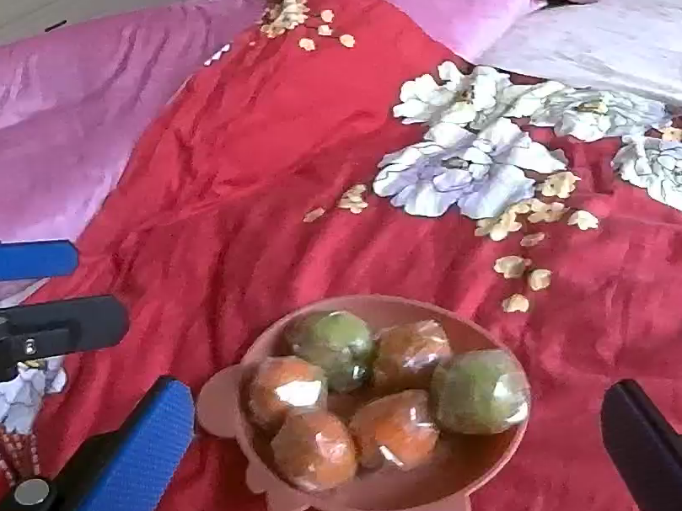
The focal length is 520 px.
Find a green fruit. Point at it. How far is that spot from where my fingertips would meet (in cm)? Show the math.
Where the fingertips would meet: pixel (400, 384), depth ≈ 12.9 cm
Green fruit: pixel (479, 395), depth ≈ 20.9 cm
Ahead = object depth - fingertip depth = 20.9 - 12.9 = 8.0 cm
Right of the fingertips ≈ 3.4 cm
Down from the fingertips ≈ 2.8 cm
Straight-line distance = √(ahead² + right² + down²) = √(8.0² + 3.4² + 2.8²) = 9.1 cm
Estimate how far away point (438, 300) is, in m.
0.319
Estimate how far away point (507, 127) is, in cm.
47.7
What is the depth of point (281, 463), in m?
0.215
